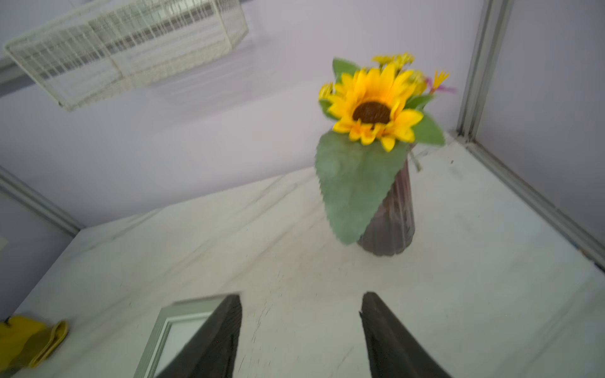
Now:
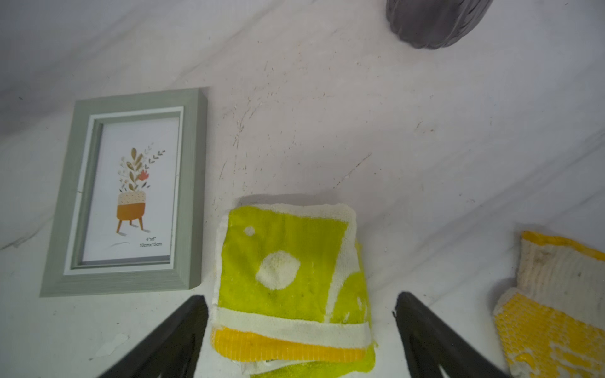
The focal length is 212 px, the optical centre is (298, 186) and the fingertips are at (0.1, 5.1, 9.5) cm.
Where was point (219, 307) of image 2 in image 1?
out of view
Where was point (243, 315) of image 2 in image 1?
out of view
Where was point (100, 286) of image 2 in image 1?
out of view
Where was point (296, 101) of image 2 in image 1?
[297, 301]
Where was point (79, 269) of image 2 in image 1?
out of view
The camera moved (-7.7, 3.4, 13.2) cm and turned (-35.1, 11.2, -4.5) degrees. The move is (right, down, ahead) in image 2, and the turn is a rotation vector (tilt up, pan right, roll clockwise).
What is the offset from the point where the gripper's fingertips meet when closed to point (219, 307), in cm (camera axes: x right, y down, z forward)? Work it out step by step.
Same point in image 1: out of view, so can't triangulate
Depth ≈ 18.8 cm
Right of the camera ≈ -7.0 cm
Down from the camera ≈ 10.0 cm
From the fingertips = (right, down, depth) - fingertips = (-7.0, 10.0, 18.8) - (0.1, 5.1, 9.5) = (-7.1, 4.9, 9.3) cm
Between the fingers? no
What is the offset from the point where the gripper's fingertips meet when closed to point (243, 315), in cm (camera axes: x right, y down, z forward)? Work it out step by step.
Same point in image 1: out of view, so can't triangulate
Depth ≈ 18.4 cm
Right of the camera ≈ -4.8 cm
Down from the camera ≈ 10.4 cm
From the fingertips = (right, down, depth) - fingertips = (-4.8, 10.4, 18.4) - (0.1, 5.1, 9.5) = (-4.9, 5.3, 8.9) cm
Between the fingers? no
